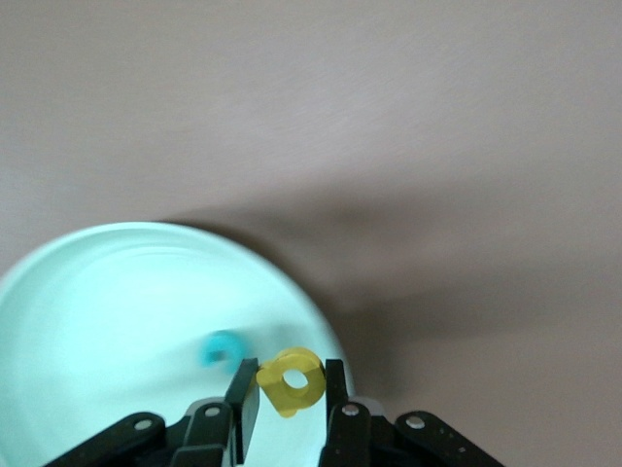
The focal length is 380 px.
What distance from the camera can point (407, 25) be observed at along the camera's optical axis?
0.178 meters

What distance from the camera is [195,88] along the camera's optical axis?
18.9 centimetres

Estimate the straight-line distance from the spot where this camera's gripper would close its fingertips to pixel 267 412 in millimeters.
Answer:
59

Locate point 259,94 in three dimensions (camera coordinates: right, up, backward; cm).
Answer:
(-2.7, 7.1, -18.8)

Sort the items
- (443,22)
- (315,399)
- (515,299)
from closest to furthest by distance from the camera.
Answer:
(315,399), (443,22), (515,299)

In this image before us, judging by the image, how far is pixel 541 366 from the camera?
0.666 ft

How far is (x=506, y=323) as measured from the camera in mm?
200

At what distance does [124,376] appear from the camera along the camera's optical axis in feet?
0.697

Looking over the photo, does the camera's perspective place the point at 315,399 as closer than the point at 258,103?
Yes

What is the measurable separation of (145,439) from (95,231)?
112 mm

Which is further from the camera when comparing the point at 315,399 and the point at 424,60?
the point at 424,60

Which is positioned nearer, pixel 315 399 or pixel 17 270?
pixel 315 399

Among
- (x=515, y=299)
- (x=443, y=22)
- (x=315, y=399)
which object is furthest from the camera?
(x=515, y=299)

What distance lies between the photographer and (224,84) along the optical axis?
18.8cm

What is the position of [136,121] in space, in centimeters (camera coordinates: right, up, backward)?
(-9.2, 6.0, -19.4)

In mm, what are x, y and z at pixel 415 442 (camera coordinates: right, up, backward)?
(27, -55, -100)

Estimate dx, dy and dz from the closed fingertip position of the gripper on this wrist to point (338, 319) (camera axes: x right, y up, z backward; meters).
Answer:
(0.024, 0.018, -0.041)

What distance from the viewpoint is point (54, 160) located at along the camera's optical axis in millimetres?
200

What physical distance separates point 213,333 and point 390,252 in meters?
0.104

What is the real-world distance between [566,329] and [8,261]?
310 mm

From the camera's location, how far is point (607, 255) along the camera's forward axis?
7.50 inches

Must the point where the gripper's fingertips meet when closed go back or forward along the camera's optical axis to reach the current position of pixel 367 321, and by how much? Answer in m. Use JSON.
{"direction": "forward", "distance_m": 0.040}

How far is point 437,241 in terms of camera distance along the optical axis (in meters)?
0.195

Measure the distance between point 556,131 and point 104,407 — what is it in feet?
0.935

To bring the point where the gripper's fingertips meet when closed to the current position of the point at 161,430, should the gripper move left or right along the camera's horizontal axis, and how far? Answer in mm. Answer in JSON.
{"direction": "left", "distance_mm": 35}

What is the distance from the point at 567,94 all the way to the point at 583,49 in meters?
0.021

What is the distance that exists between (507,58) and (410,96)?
4.8 cm
